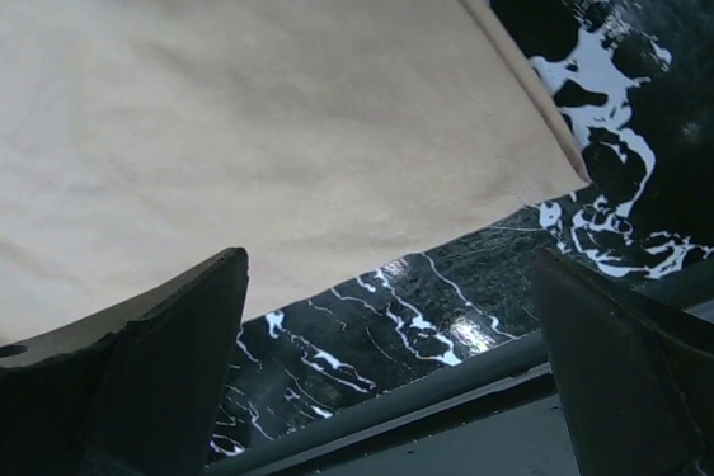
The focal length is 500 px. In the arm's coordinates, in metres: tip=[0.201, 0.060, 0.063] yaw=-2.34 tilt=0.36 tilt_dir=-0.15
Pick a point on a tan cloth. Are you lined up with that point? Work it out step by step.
Tan cloth: at (249, 67)
Where the gripper would land: (419, 171)
Error right in the image: about -0.064 m
Error up in the image: about 0.038 m
Image right, in the arm's axes = (cos(yaw), sin(yaw)) = (cos(-2.34), sin(-2.34)) = (-0.696, -0.718)
Image up, in the arm's axes = (-sin(yaw), cos(yaw)) = (0.718, -0.696)
Move = error right * image right + error up * image up = -0.064 * (-0.696, -0.718) + 0.038 * (0.718, -0.696) = (0.072, 0.020) m
New position = tip + move = (0.201, 0.060) + (0.072, 0.020) = (0.273, 0.080) m
Distance to move = sqrt(0.072^2 + 0.020^2) = 0.075 m
Lined up (within 0.02 m)? 0.075 >= 0.02, so no
